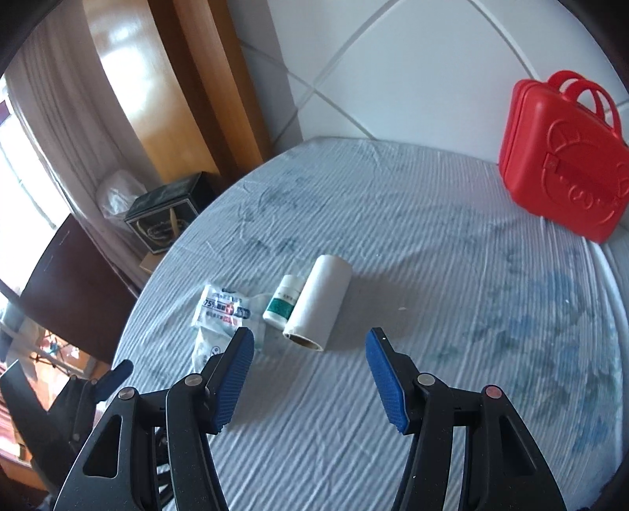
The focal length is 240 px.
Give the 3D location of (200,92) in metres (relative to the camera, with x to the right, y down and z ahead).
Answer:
(-0.254, -0.408, 0.411)

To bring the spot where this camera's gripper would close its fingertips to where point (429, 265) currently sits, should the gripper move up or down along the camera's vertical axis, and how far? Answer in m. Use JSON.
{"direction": "up", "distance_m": 0.041}

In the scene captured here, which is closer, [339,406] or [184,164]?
[339,406]

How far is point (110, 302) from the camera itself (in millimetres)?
948

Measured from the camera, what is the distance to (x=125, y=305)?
104.3 cm

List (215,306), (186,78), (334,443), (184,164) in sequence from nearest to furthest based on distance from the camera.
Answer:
(334,443) < (215,306) < (186,78) < (184,164)

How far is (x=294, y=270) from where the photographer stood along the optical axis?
1.057ft

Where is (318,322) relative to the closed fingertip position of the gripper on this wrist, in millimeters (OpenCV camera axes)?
(8, 16, 105)

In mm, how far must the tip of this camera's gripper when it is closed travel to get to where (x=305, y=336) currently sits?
99

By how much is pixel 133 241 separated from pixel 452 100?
1349mm

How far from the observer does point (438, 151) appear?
0.44 m

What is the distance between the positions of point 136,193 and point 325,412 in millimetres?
1082

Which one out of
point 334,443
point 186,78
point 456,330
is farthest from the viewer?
point 186,78

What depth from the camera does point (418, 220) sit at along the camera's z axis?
1.093ft

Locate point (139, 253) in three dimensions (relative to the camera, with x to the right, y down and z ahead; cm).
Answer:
(-89.2, -8.0, 104.5)

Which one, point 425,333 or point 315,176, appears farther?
point 315,176

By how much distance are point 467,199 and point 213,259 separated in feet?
1.43

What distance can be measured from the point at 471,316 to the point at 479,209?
7.92 inches

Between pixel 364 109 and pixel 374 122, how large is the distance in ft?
0.12

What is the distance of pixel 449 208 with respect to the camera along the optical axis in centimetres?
33.8

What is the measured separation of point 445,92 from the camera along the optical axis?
1.104ft

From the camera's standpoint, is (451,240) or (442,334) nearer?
(442,334)

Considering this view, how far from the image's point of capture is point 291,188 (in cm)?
43.3

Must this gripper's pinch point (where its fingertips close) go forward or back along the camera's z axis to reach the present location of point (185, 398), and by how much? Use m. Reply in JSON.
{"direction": "back", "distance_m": 0.068}

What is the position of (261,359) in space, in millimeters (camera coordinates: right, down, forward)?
(-55, 103, 260)

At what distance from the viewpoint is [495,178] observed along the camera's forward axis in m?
0.36

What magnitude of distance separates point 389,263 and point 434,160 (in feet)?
0.96
